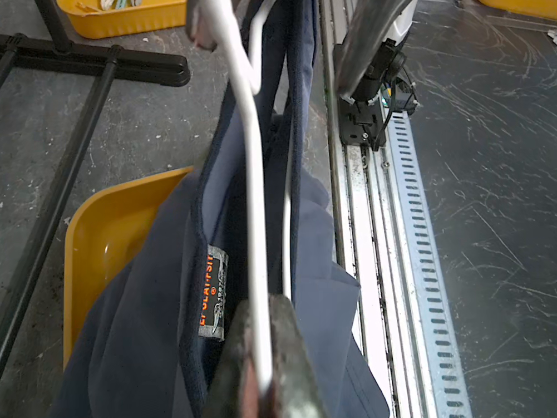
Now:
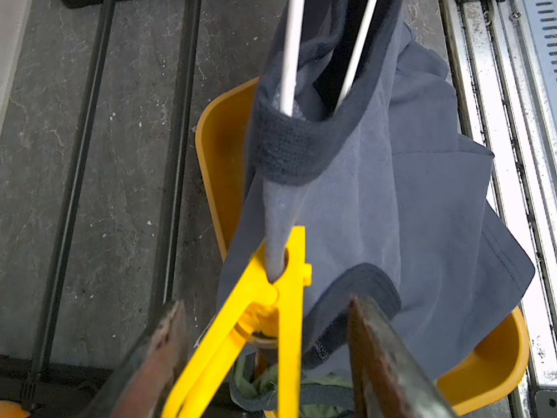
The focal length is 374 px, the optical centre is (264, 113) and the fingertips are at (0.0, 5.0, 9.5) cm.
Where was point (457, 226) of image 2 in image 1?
[325, 360]
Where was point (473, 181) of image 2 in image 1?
[341, 312]
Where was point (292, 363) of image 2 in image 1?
out of view
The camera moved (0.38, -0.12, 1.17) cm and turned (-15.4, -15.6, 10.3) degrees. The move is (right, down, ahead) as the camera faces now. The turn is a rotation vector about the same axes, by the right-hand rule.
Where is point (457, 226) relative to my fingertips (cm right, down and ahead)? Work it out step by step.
Match in image 1: (325, 360)
Lens distortion: small
Corrected for the turn = (325, 360) rotated by (15.4, 15.6, -10.3) degrees = (457, 228)
Shift in y = 228 - 226 = 2 px, too small to triangulate
Estimated depth ≈ 30.4 cm
Right of the camera ≈ 15.7 cm
Down from the camera ≈ 8.7 cm
From the fingertips = (right, down, depth) - fingertips = (15.7, 8.7, 30.4) - (0.0, 5.0, 9.5) = (15.7, 3.7, 20.9) cm
Between the fingers? no
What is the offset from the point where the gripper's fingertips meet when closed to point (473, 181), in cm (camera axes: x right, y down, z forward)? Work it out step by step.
Match in image 1: (341, 312)
Lens distortion: small
Corrected for the turn = (341, 312) rotated by (15.4, 15.6, -10.3) degrees = (470, 185)
Shift in y = 185 - 181 = 4 px, too small to triangulate
Estimated depth ≈ 30.4 cm
Right of the camera ≈ 17.0 cm
Down from the camera ≈ 5.2 cm
From the fingertips = (right, down, depth) - fingertips = (17.0, 5.2, 30.4) - (0.0, 5.0, 9.5) = (17.0, 0.2, 20.9) cm
Between the fingers? no
